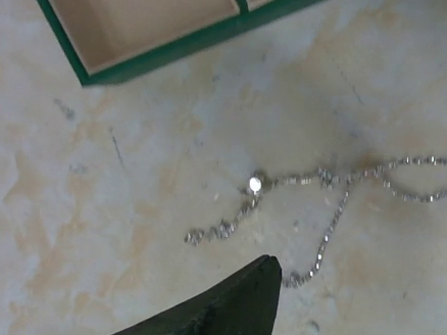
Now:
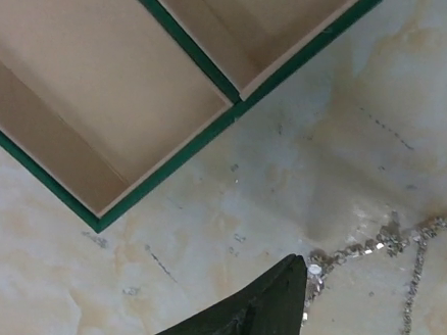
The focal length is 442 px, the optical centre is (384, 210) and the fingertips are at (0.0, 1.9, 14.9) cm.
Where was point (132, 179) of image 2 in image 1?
[122, 52]
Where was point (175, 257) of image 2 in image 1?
[132, 145]
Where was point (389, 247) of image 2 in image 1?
[323, 183]
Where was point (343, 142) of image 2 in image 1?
[310, 82]
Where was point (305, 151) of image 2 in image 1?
[278, 82]
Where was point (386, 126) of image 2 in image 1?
[347, 79]
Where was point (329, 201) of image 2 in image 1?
[284, 129]
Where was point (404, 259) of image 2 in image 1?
[332, 198]
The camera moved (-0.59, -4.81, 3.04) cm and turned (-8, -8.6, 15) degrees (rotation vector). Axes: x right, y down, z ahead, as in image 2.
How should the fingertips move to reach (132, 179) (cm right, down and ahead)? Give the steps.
In image 1: (122, 52)
Lens distortion: small
Without the rotation = (122, 52) rotated by (8, 8.6, -15) degrees = (157, 60)
Shift in y = 60 - 179 = -119 px
Pixels from centre = 60 - 210 = -150 px
Depth = (focal length * move down - pixels from centre * move ahead) / shift = (442 * (-4.81) - (-150) * 3.04) / (-119) = (-2126.02 - (-456)) / (-119) = -1670.02 / (-119) = 14.0 cm
Right of the camera = (x - centre x) * depth / focal length = (132 - 384) * 14.0 / 442 = -8.0 cm
Down from the camera = (y - centre y) * depth / focal length = (179 - 210) * 14.0 / 442 = -1.0 cm
Offset = (right, down, depth) - fingertips = (-8.0, -1.0, 14.0) - (0.0, 1.9, 14.9) = (-8.0, -2.9, -0.9) cm
Between the fingers? no
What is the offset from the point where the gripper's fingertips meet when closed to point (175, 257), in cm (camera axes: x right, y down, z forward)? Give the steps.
In image 1: (132, 145)
Lens distortion: small
Without the rotation = (132, 145) rotated by (8, 8.6, -15) degrees = (194, 144)
Shift in y = 144 - 257 = -113 px
Pixels from centre = 144 - 210 = -66 px
Depth = (focal length * move down - pixels from centre * move ahead) / shift = (442 * (-4.81) - (-66) * 3.04) / (-113) = (-2126.02 - (-200.64)) / (-113) = -1925.38 / (-113) = 17.0 cm
Right of the camera = (x - centre x) * depth / focal length = (175 - 384) * 17.0 / 442 = -8.0 cm
Down from the camera = (y - centre y) * depth / focal length = (257 - 210) * 17.0 / 442 = 1.8 cm
Offset = (right, down, depth) - fingertips = (-8.0, 1.8, 17.0) - (0.0, 1.9, 14.9) = (-8.0, -0.1, 2.1) cm
Between the fingers? no
